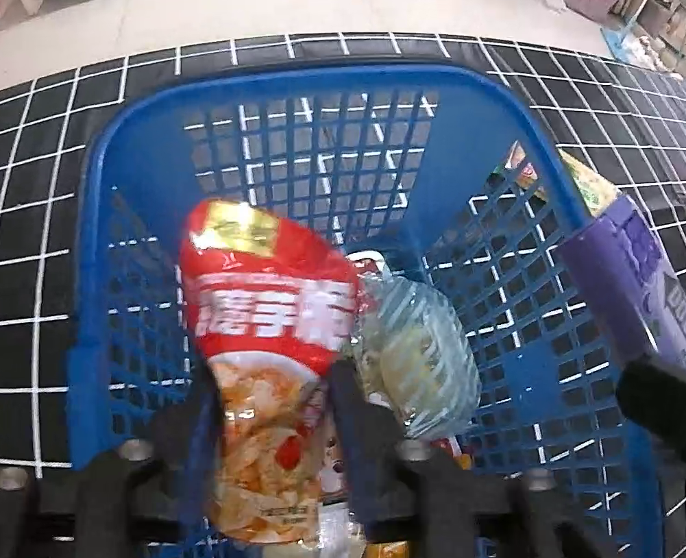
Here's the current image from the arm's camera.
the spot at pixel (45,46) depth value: 899mm
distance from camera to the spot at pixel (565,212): 141mm
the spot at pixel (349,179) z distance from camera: 211mm
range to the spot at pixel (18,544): 42mm
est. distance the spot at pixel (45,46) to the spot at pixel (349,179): 1306mm
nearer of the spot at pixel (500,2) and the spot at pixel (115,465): The spot at pixel (115,465)
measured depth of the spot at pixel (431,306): 192mm
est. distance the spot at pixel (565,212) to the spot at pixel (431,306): 76mm
